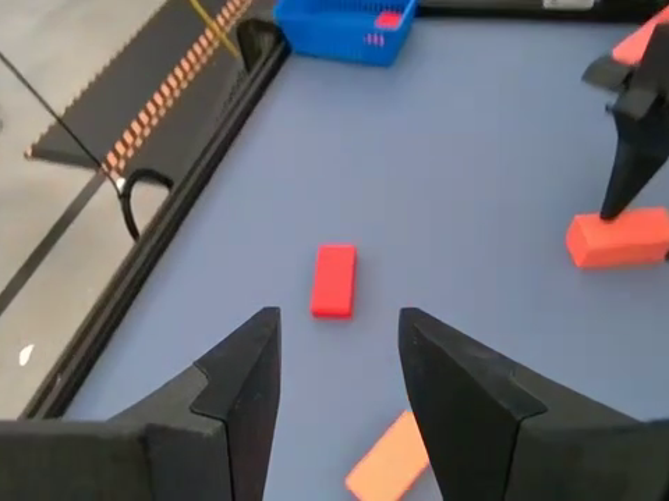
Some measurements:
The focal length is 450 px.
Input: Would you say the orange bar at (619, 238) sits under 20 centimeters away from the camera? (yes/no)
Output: no
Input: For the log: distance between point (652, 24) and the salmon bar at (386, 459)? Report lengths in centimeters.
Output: 50.0 centimeters
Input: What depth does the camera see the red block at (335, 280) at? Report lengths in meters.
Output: 0.356 meters
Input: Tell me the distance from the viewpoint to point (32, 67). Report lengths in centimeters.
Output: 232.2 centimeters
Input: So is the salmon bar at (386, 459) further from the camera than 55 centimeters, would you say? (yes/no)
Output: no
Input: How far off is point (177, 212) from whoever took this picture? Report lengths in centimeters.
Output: 41.7 centimeters
